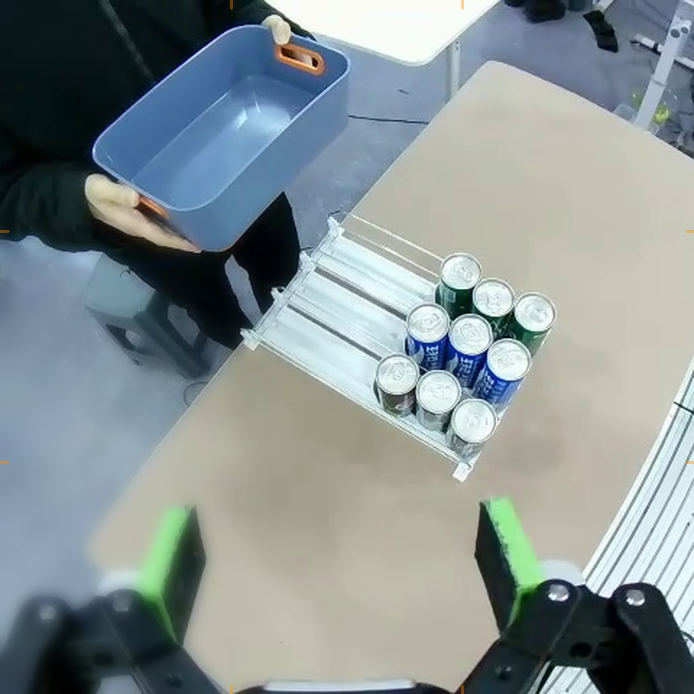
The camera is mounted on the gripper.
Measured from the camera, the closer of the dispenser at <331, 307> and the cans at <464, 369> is the cans.
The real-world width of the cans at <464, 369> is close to four centimetres.
